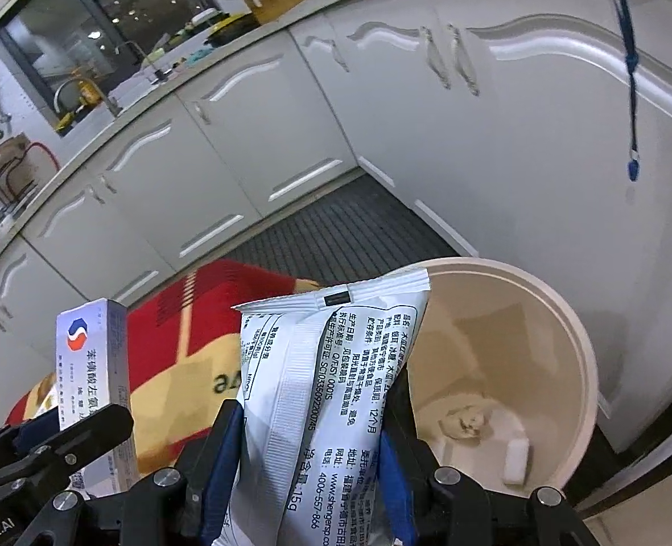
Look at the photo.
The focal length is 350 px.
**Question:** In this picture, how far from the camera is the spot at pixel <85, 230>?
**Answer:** About 1.190m from the camera.

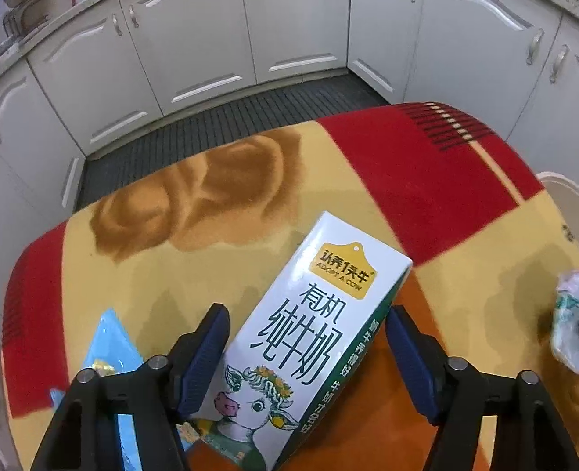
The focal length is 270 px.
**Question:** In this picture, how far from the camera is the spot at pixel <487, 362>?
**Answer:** About 0.114m from the camera.

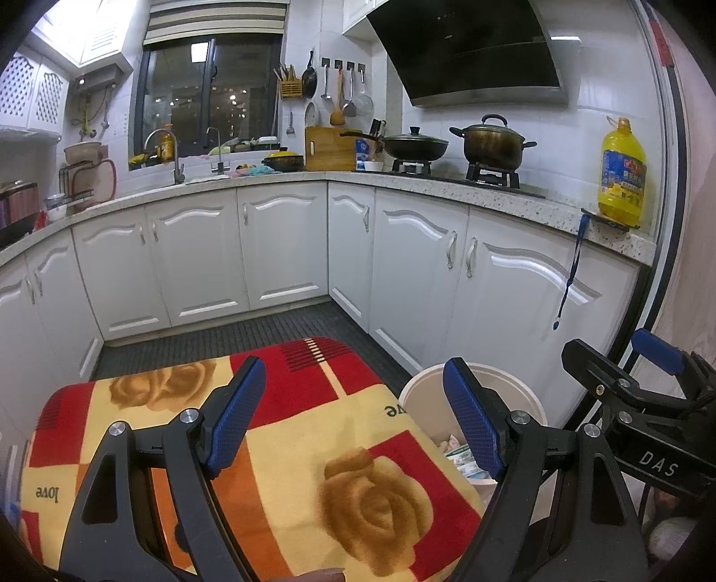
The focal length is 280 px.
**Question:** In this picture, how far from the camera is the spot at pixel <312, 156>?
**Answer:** About 1.463m from the camera.

